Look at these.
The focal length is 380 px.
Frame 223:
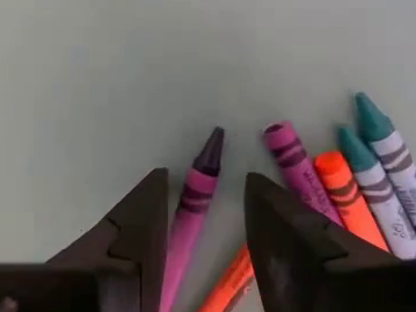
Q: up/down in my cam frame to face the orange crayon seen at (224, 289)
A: down
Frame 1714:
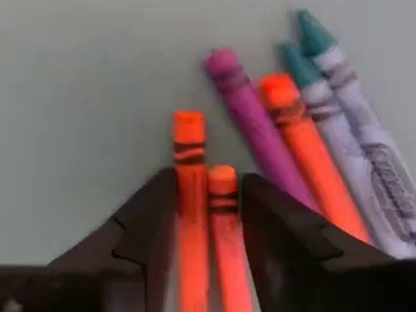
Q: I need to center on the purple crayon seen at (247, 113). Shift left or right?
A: right
